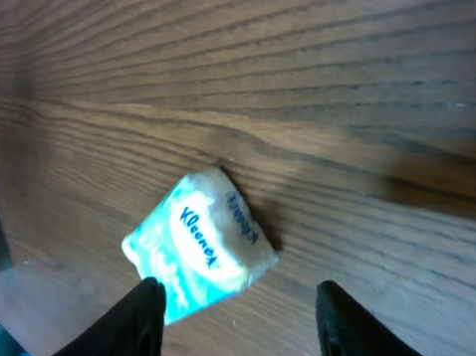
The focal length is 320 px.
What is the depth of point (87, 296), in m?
0.304
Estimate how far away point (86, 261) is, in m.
0.278
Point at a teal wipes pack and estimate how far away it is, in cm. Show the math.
Position in the image: (198, 247)
Endpoints: (166, 196), (225, 297)
Span in the image = √((225 − 166)² + (297 − 196)²) = 117 px
Real span ≈ 4.9 cm
Distance = focal length × real span / span in the image = 320 × 4.9 / 117 = 13.4 cm
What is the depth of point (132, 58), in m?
0.166
